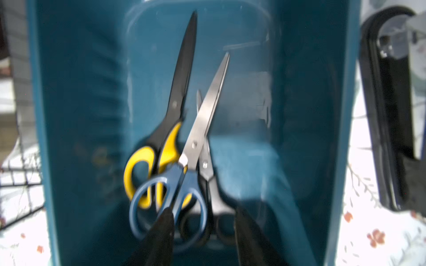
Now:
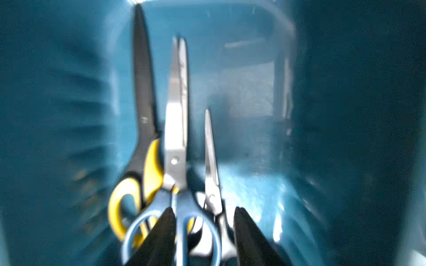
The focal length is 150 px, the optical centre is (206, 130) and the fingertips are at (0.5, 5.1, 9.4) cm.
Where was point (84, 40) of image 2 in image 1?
[110, 30]
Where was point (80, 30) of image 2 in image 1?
[108, 21]
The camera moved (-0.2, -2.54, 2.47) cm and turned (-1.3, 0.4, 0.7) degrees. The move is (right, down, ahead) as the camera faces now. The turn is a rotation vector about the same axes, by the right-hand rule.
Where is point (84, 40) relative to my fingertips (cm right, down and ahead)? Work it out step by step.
Same point in image 1: (110, 30)
Lens distortion: small
Without the rotation = (110, 30) rotated by (1.3, -0.4, -0.7) degrees = (106, 26)
Disparity in x = 106 - 84 = 22 px
Pixels from centre = 106 - 206 = -100 px
Depth = (focal length * move right - pixels from centre * move ahead) / disparity = (150 * (-0.2) - (-100) * 2.47) / 22 = (-30 - (-247)) / 22 = 217 / 22 = 9.9 cm
Right of the camera ≈ -8.1 cm
Down from the camera ≈ -5.5 cm
From the fingertips = (right, down, depth) - fingertips = (-8.1, -5.5, 9.9) - (0.5, 5.1, 9.4) = (-8.6, -10.6, 0.5) cm
If I closed now, would that point be between the fingertips? no
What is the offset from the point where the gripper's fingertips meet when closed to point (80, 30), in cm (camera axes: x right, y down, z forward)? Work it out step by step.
Same point in image 1: (108, 21)
Lens distortion: small
Without the rotation = (108, 21) rotated by (1.3, -0.4, -0.7) degrees = (103, 16)
Disparity in x = 103 - 80 = 23 px
Pixels from centre = 103 - 206 = -103 px
Depth = (focal length * move right - pixels from centre * move ahead) / disparity = (150 * (-0.2) - (-103) * 2.47) / 23 = (-30 - (-254.41)) / 23 = 224.41 / 23 = 9.8 cm
Right of the camera ≈ -8.4 cm
Down from the camera ≈ -6.1 cm
From the fingertips = (right, down, depth) - fingertips = (-8.4, -6.1, 9.8) - (0.5, 5.1, 9.4) = (-8.9, -11.2, 0.4) cm
If I closed now, would that point be between the fingertips? no
